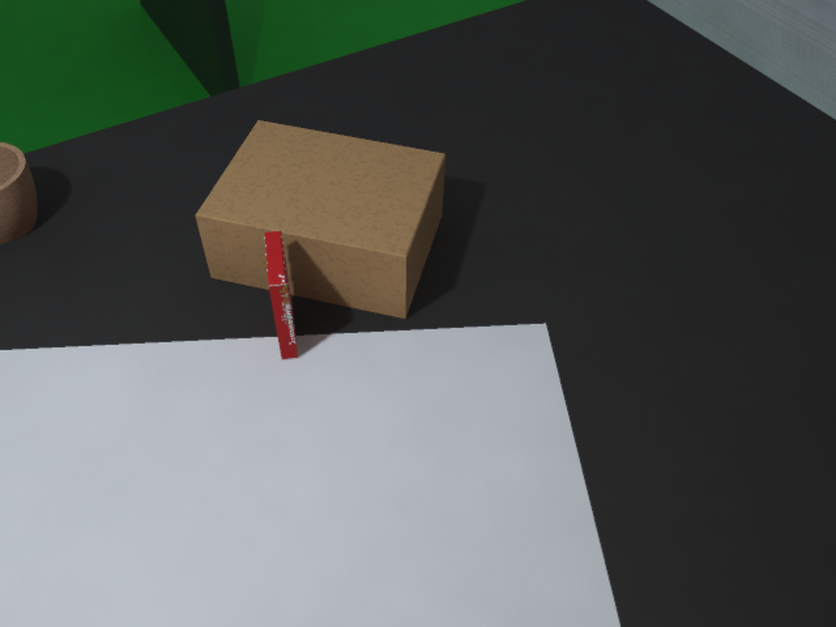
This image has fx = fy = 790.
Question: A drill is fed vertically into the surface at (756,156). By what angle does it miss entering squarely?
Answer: ~0°

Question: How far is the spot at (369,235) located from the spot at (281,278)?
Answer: ~6 centimeters

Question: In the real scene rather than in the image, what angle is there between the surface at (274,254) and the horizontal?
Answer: ~0°

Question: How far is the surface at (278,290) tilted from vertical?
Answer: ~2°

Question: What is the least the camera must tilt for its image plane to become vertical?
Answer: ~49°

